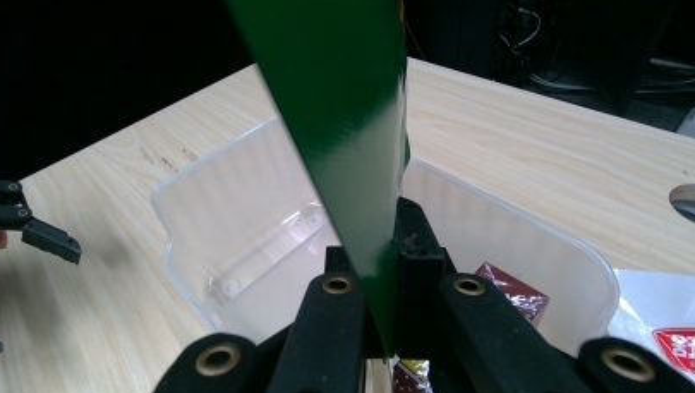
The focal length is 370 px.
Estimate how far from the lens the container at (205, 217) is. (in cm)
It's 26.7 cm away.
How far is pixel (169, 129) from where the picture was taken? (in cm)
Around 46.0 cm.
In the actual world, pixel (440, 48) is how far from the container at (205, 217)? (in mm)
I get 1236 mm.
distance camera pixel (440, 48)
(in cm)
129.9 cm.
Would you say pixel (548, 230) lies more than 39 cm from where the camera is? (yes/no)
No
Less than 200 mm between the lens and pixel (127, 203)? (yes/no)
No
